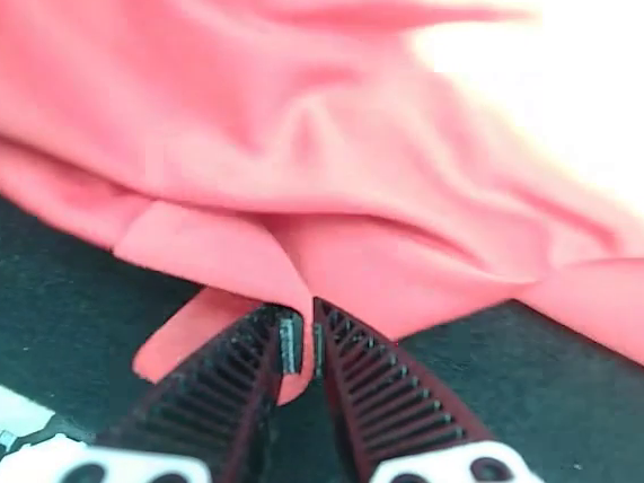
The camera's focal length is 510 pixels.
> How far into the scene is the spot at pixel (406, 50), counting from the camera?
14 centimetres.
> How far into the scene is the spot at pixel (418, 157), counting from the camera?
14 centimetres.
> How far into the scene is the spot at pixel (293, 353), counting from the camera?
12 centimetres.
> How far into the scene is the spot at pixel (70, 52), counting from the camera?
13 centimetres.
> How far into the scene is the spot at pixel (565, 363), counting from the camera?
18 centimetres.
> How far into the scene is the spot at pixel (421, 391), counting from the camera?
10 centimetres.
